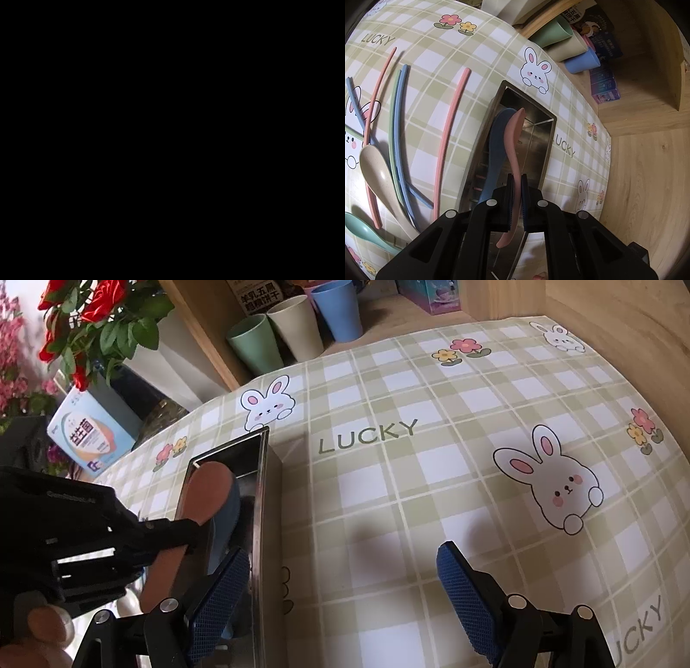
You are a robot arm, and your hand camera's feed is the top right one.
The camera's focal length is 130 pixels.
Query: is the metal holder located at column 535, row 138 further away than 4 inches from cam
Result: Yes.
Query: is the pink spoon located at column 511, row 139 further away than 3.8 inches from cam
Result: Yes.
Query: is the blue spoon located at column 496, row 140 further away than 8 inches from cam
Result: No.
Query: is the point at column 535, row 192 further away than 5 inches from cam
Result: No.
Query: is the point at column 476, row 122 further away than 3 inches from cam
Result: Yes.
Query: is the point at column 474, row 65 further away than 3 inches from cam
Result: Yes.
